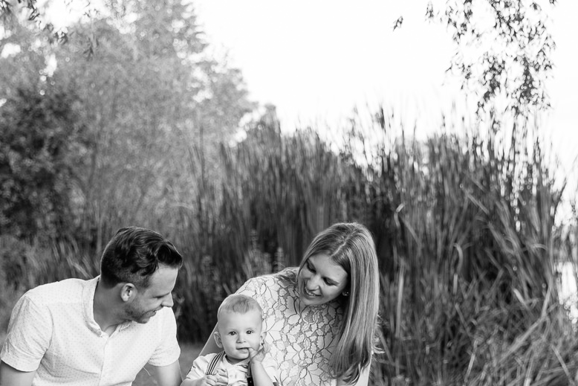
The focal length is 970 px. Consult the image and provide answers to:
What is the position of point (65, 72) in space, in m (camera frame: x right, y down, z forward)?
(-5.02, -2.70, 22.13)

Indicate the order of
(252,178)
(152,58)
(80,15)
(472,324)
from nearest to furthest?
1. (80,15)
2. (472,324)
3. (252,178)
4. (152,58)

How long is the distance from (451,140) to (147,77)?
14027 millimetres

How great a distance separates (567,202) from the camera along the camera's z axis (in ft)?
30.7

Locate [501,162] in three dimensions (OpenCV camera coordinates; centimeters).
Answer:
(204, -29, 930)

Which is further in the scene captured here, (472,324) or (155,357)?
(472,324)

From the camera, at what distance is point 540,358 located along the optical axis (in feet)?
29.0

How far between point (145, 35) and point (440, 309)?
1764cm

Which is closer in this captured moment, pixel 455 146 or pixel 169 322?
pixel 169 322

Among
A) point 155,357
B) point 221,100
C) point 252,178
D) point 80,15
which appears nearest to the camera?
point 155,357

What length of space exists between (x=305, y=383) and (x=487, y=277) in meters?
5.55

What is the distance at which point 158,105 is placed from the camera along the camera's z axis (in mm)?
22659

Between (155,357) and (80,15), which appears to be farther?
(80,15)

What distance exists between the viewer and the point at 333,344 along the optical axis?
4.09m

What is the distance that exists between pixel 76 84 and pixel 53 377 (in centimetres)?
1808

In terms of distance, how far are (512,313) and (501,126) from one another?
5.76ft

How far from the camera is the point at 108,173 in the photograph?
21.4 m

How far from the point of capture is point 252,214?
10.8m

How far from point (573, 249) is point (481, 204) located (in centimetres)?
98

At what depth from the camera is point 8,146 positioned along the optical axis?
15.9 metres

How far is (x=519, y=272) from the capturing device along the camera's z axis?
355 inches

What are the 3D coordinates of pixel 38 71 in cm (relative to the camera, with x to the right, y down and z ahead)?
(-672, -324, 2639)

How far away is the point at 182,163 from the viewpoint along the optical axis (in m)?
22.3
